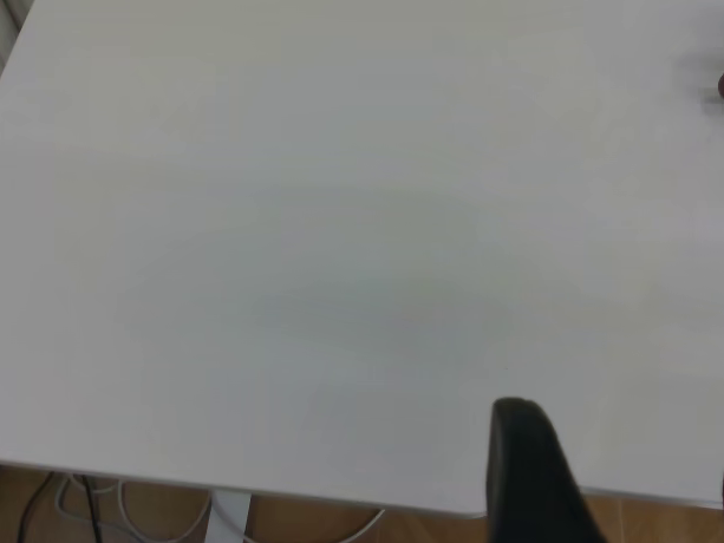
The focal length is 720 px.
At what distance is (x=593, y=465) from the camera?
0.47 m

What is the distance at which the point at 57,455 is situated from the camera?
46.1cm

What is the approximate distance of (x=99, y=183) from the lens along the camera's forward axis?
1.808 ft

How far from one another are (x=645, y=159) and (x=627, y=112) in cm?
4.7

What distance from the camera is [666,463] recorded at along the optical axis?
0.47 metres

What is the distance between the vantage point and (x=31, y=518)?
1.19 m

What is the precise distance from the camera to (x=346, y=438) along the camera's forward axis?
0.47 metres

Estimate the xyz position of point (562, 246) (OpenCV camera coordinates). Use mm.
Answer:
(149, -19, 537)

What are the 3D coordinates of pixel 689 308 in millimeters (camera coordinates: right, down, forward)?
(232, 27, 517)

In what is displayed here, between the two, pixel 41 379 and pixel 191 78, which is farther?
pixel 191 78

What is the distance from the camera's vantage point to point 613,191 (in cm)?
55.9

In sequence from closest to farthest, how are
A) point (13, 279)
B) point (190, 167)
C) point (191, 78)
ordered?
1. point (13, 279)
2. point (190, 167)
3. point (191, 78)

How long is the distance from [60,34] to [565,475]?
0.63m

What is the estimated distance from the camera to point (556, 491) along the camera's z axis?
0.308 ft

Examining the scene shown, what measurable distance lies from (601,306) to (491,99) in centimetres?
19.5

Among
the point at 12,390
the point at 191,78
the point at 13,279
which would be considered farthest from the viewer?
the point at 191,78

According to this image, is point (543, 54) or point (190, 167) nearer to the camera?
point (190, 167)

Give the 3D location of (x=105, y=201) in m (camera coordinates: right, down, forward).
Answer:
(-0.191, -0.052, 0.544)

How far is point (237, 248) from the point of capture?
1.738ft

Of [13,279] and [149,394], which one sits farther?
[13,279]

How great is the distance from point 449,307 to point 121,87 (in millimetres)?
320

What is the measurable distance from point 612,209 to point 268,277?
0.867 ft

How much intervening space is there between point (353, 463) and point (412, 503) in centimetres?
4.4
